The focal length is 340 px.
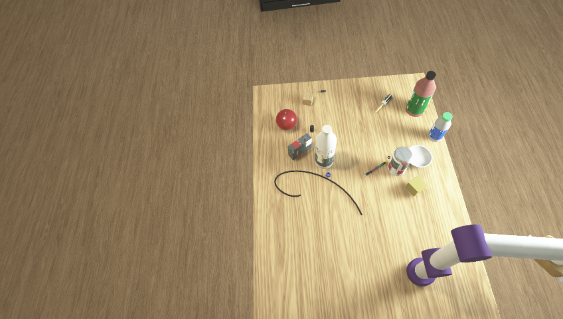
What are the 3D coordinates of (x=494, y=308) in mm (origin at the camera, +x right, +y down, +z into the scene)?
(618, 431, 988)

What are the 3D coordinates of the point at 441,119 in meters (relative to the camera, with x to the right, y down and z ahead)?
(0.548, -0.138, 1.168)

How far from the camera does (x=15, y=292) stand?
202.1 cm

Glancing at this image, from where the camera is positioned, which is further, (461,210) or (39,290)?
(39,290)

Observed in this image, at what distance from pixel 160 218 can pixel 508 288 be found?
2063 mm

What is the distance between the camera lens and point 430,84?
116.9 centimetres

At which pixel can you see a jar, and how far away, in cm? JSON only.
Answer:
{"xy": [400, 161], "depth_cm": 111.0}

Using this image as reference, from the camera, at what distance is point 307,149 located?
4.144 feet

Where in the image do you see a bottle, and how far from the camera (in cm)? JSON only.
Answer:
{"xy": [325, 147], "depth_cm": 110.2}

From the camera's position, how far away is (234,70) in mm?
2725

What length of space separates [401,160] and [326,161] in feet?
0.806

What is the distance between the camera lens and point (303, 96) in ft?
4.424

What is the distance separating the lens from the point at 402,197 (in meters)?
1.163

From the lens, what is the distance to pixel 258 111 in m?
1.374

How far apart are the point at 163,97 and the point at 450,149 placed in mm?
2120

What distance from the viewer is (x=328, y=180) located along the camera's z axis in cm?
121.2

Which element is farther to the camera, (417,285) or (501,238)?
(417,285)

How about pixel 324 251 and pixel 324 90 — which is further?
pixel 324 90

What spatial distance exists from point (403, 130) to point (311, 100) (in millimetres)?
370
